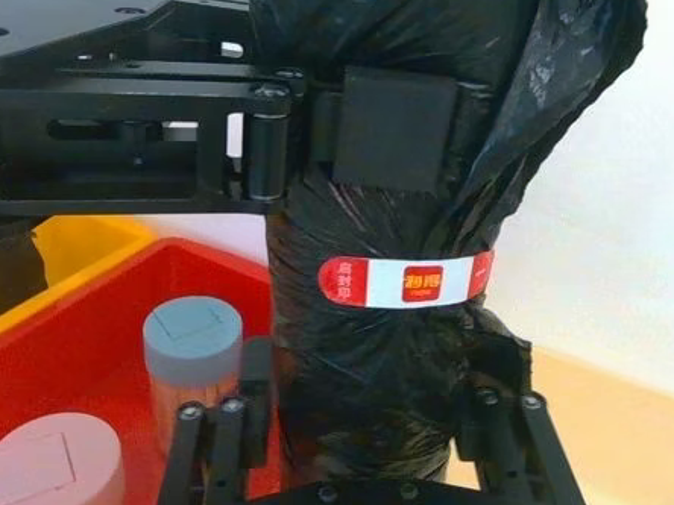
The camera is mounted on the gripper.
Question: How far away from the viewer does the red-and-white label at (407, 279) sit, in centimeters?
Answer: 12.1

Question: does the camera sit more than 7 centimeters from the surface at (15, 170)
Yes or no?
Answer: yes

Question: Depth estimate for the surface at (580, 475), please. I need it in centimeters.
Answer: 34.2

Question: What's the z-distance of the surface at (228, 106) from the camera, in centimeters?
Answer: 9.7

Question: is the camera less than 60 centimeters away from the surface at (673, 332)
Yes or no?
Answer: yes

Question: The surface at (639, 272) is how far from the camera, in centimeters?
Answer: 29.5

